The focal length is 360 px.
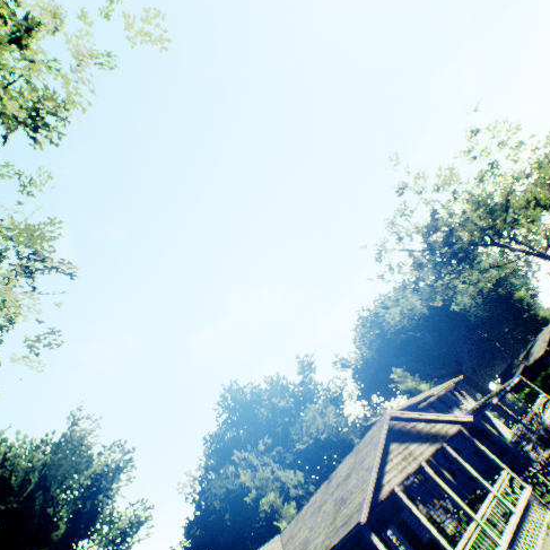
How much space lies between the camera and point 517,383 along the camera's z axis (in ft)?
203

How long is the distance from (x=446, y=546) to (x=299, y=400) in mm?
43672

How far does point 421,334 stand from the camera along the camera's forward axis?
260ft

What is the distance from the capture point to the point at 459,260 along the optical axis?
1413 inches

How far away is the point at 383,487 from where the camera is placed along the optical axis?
1254 cm

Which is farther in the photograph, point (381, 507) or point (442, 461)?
point (442, 461)

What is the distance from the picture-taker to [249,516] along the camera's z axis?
40.5 m

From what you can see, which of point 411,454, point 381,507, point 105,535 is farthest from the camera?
point 105,535

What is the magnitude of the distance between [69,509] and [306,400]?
3329 cm

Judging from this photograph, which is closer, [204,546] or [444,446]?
[444,446]

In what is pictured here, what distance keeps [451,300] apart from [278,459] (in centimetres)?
5299

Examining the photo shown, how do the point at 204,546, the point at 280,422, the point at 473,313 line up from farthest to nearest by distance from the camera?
the point at 473,313, the point at 280,422, the point at 204,546

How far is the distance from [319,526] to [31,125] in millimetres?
15846

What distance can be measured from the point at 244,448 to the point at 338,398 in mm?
15074

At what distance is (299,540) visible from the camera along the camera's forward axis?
1468 cm

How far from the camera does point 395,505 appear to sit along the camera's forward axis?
18.6 metres

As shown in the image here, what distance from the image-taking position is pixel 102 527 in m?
33.9

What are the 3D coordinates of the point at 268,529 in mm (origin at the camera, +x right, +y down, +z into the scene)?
(-729, 25809, 34620)

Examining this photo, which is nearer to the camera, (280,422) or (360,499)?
(360,499)

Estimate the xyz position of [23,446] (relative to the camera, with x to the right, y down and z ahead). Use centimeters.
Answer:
(-2402, 1642, 3156)

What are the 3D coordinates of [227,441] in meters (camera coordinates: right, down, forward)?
(-7.39, 25.72, 53.28)

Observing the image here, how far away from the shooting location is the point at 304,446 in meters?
44.0

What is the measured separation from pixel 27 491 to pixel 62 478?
5304 millimetres
